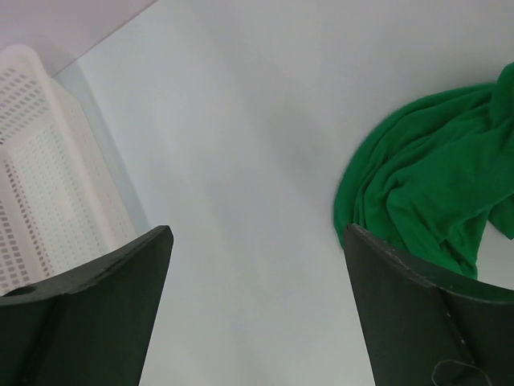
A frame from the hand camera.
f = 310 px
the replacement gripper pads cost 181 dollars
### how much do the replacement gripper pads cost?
181 dollars

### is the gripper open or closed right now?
it's open

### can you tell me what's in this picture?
a crumpled green cloth lies on a plain pale surface to the right, with part of a white plastic basket on the left and two dark gripper fingers at the bottom.

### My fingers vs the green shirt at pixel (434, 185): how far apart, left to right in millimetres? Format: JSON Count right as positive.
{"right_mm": 181}

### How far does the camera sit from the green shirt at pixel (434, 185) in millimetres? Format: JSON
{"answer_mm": 321}

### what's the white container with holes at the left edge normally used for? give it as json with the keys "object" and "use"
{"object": "white plastic basket", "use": "holding or carrying things such as laundry"}

